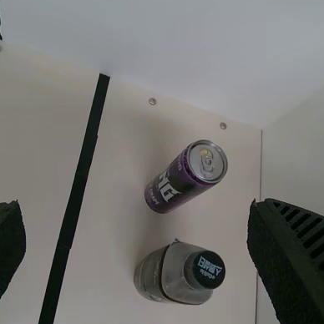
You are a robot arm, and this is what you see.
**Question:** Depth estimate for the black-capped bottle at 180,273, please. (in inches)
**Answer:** 13.5 inches.

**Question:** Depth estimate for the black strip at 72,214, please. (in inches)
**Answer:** 18.2 inches.

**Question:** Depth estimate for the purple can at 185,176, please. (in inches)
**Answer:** 15.2 inches.

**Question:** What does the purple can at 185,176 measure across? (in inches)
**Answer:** 2.1 inches.

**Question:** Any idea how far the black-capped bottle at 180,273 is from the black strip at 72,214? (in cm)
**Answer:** 19.5 centimeters.

